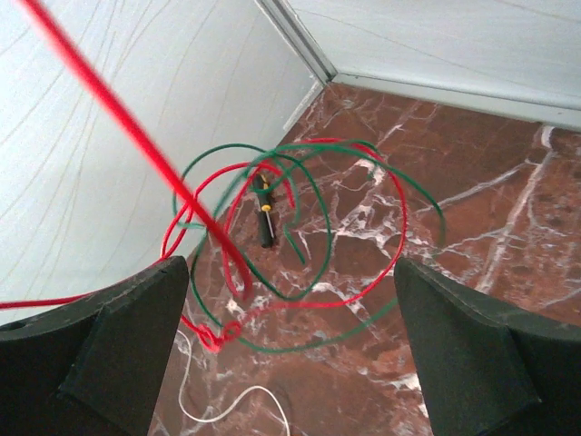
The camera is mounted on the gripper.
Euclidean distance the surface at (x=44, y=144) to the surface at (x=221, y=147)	285 mm
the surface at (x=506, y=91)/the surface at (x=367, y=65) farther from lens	the surface at (x=367, y=65)
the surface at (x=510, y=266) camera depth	329 mm
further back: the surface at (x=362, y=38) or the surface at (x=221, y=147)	the surface at (x=221, y=147)
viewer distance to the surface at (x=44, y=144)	545 mm
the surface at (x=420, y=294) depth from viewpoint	98 mm
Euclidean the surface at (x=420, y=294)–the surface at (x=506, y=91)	431 mm
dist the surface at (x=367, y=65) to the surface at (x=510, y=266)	423 mm
